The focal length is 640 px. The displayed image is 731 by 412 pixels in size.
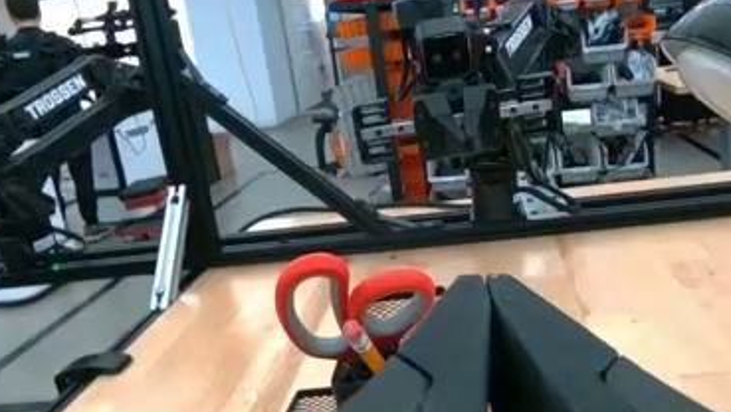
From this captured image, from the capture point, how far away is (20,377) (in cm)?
240.0

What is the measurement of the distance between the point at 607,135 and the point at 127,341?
6.212 feet

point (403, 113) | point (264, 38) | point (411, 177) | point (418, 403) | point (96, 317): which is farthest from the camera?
point (264, 38)

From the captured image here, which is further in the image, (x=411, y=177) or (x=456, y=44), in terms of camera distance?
(x=411, y=177)

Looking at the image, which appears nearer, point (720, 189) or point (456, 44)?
point (456, 44)

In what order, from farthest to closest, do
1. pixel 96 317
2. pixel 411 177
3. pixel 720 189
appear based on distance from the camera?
pixel 96 317 > pixel 411 177 > pixel 720 189

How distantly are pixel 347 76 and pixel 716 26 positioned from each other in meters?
2.377

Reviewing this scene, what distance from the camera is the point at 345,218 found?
0.766 metres

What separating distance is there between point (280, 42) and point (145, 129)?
1.446m

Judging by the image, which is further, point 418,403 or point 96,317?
point 96,317

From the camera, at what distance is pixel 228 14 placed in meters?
4.794

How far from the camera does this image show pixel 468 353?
0.074 meters

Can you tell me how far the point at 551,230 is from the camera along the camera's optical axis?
716 mm

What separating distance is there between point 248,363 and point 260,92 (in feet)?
14.877

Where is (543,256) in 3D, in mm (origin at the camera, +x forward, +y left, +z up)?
(659, -187, -53)

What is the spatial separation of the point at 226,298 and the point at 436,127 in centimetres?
30.5

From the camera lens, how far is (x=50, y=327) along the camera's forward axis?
2798mm

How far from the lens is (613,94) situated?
6.849 feet

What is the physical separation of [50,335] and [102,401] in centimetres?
244.9

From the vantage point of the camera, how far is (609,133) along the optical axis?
2139mm

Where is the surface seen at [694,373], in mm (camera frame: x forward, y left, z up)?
(425, -227, -115)

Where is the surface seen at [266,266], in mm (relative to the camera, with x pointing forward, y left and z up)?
(768, 114, -70)

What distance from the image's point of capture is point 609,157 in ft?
7.106
